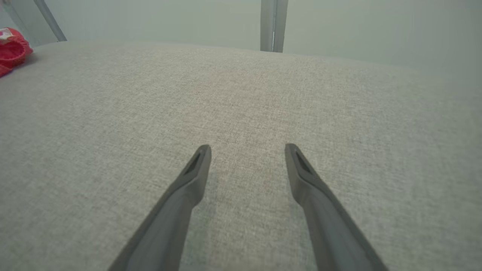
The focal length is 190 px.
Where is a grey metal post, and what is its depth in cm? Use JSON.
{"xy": [273, 24], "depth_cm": 47.8}
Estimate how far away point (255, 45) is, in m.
0.532
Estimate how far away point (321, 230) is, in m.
0.065
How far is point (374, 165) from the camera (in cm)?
10.9
